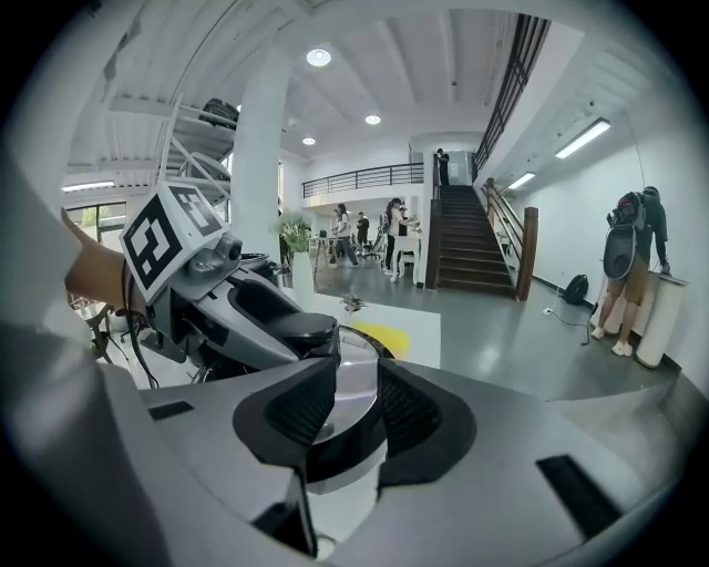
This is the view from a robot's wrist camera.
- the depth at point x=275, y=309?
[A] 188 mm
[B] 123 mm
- A
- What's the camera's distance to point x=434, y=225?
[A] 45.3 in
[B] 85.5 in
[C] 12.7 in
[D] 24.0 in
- B
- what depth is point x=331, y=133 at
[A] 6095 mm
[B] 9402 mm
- A
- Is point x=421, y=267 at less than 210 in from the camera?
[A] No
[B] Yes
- B
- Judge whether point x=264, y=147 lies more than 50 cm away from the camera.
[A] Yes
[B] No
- A
